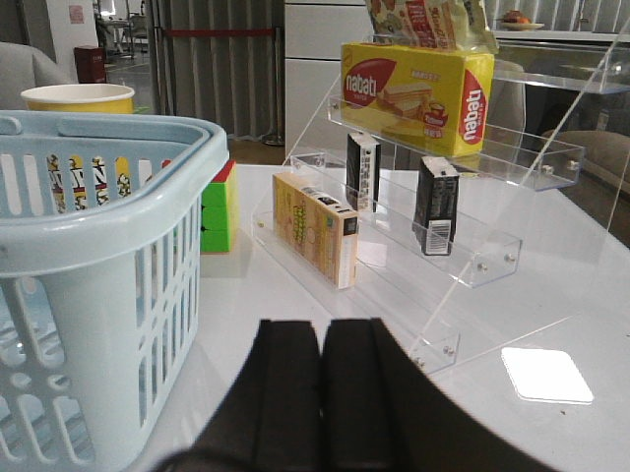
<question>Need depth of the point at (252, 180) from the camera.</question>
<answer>~833 mm.</answer>
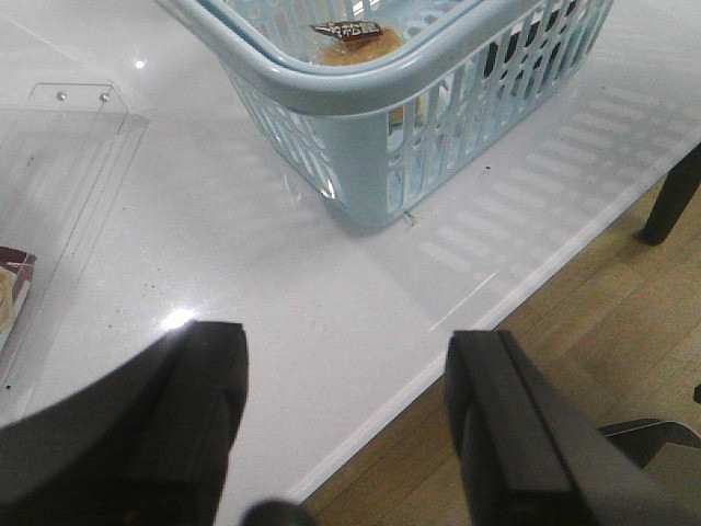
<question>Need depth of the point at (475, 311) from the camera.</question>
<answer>~371 mm.</answer>
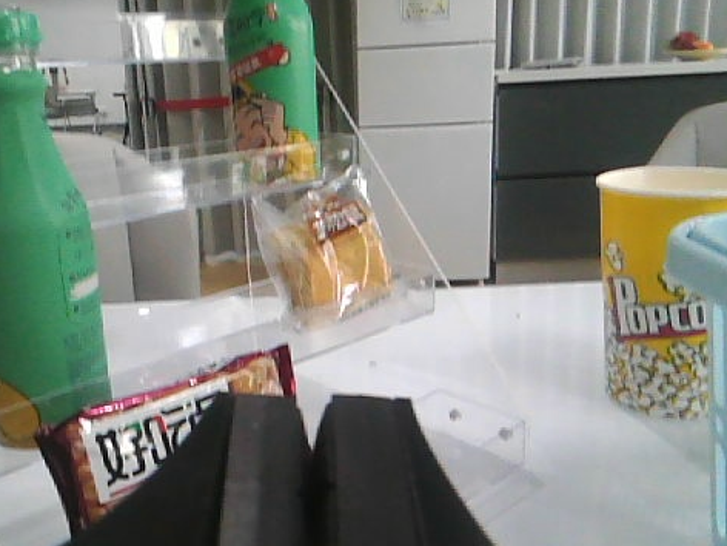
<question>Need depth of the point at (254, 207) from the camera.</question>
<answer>~536 mm.</answer>
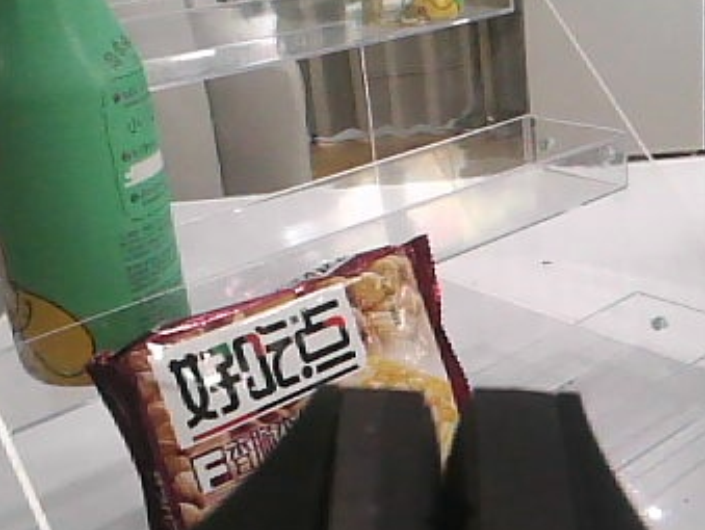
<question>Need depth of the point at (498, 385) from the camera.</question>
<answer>~564 mm.</answer>
